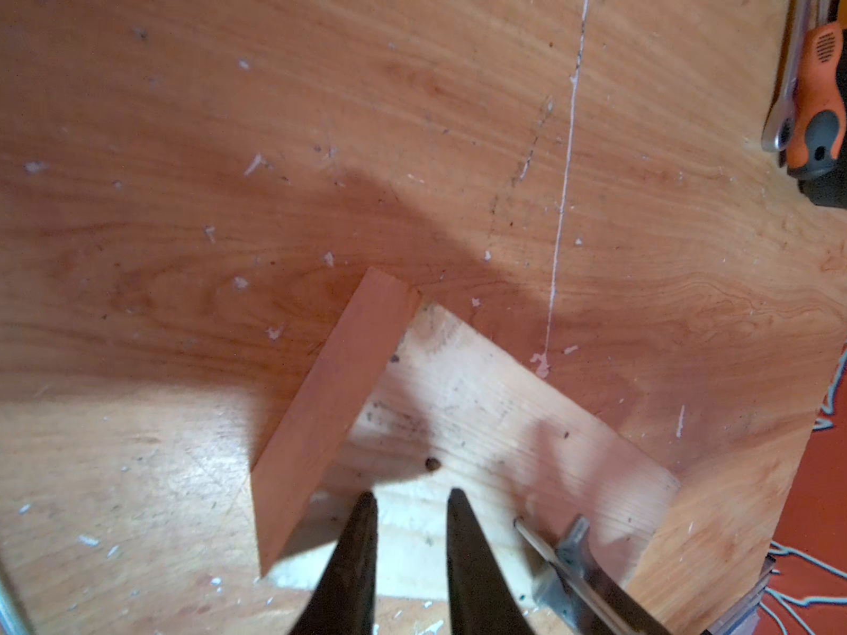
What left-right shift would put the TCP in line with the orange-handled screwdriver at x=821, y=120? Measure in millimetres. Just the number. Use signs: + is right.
263

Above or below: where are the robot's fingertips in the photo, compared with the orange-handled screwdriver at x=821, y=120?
below

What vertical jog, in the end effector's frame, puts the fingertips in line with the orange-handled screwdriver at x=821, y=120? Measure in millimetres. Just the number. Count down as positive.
-86

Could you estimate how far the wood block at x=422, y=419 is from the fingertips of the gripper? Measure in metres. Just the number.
0.022

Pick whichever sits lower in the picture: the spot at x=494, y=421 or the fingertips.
the fingertips

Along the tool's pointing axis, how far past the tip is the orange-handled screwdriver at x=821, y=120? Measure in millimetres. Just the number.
189

